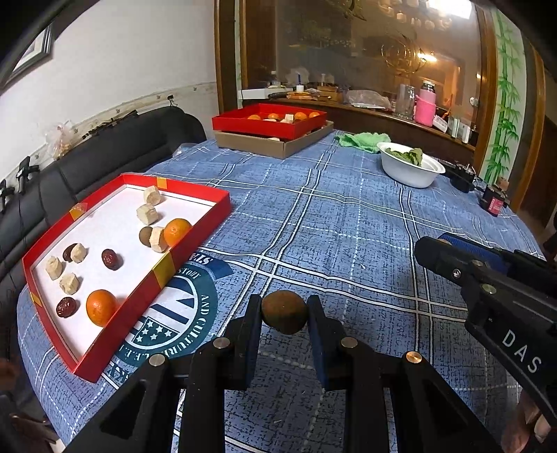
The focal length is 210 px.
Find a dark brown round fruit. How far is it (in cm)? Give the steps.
Pixel: (283, 316)
Edges: (284, 290), (284, 334)
Size in the image = 334 - 290 = 44 px
Actual size ≈ 2.4 cm
Depth = focal length · actual size / size in the image = 210 · 2.4 / 44 = 11.5 cm
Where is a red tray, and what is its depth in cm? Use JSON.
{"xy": [194, 240], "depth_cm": 21.3}
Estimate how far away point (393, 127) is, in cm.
63.6
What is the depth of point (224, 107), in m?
1.18
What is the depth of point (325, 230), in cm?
24.2
